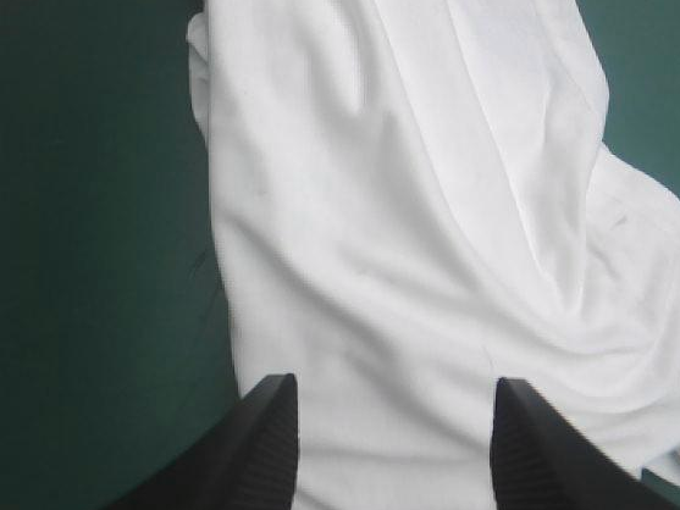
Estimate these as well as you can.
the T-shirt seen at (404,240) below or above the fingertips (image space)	above
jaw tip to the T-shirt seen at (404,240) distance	15.2 centimeters
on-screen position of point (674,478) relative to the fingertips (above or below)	below
